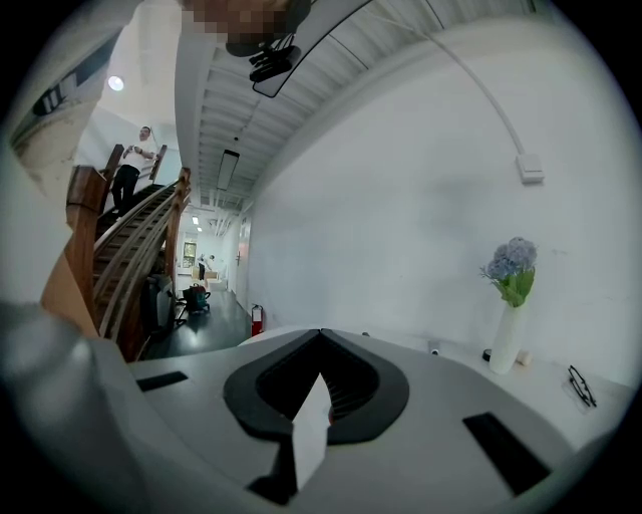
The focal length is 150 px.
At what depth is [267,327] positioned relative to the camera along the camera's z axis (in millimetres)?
1614

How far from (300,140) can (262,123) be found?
0.553 metres

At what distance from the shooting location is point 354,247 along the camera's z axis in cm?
76.4

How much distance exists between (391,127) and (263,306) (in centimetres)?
202.8

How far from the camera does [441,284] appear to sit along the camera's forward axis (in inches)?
17.38

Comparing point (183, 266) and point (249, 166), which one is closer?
point (249, 166)

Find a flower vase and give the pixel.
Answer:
[507,331]

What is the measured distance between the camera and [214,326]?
6.181 ft

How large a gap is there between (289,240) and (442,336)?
1.230m

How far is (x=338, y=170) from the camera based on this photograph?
89.6 cm

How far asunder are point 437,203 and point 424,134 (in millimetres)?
338

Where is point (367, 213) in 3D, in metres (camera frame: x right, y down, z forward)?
(0.232, -0.208, 0.713)

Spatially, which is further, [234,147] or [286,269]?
[234,147]

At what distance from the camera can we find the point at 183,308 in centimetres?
223.1

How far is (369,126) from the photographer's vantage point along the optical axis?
27.90 inches

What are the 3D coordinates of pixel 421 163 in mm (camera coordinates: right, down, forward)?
(420, -384, 502)

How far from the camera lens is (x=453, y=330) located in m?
0.385

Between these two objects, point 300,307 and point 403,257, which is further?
point 300,307
